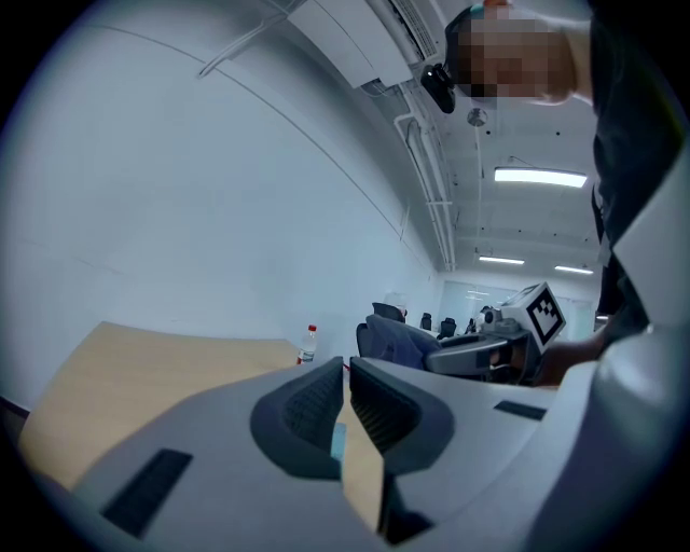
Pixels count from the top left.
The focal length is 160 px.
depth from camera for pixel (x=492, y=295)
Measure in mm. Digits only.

3491

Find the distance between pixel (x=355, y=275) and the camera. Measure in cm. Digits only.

150.7

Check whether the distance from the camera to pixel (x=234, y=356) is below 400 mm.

no

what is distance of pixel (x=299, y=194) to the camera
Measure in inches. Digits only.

39.1

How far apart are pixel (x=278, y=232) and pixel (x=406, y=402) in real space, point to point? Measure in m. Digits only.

1.016

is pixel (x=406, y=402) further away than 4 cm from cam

yes

